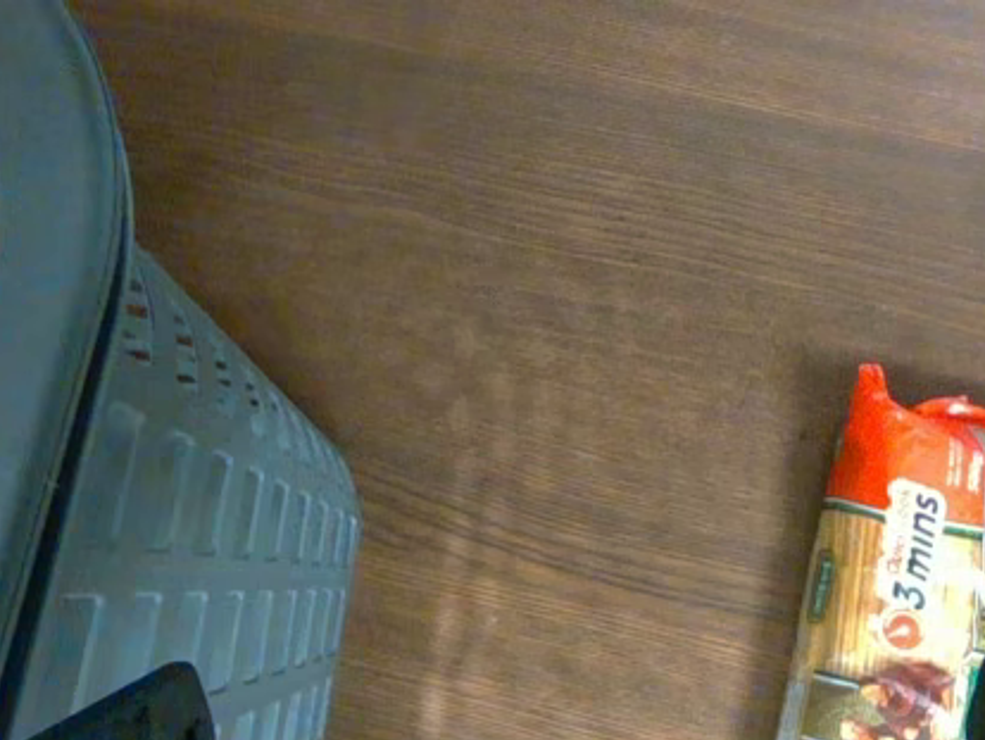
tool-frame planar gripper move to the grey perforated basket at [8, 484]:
Left by 7 cm; up by 3 cm.
